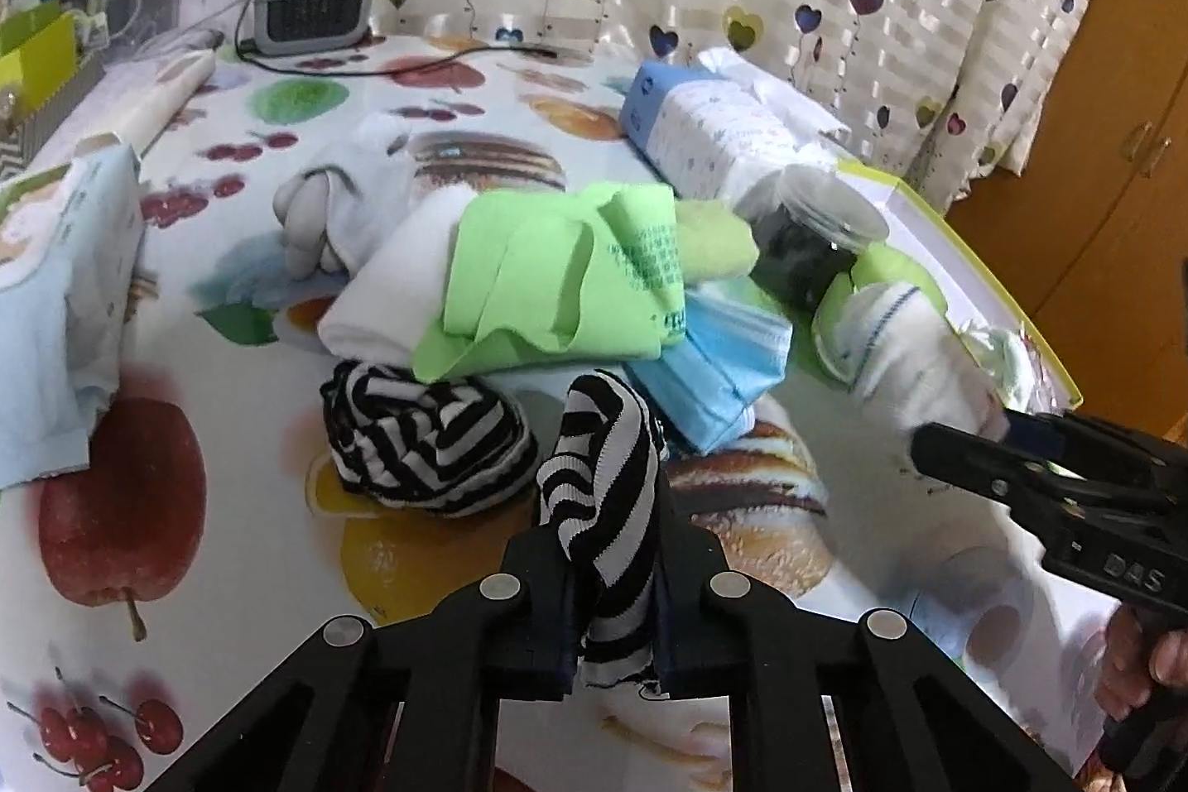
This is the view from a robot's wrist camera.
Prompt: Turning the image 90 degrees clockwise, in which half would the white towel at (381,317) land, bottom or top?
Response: Top.

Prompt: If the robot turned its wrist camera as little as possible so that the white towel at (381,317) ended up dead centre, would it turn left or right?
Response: Left.

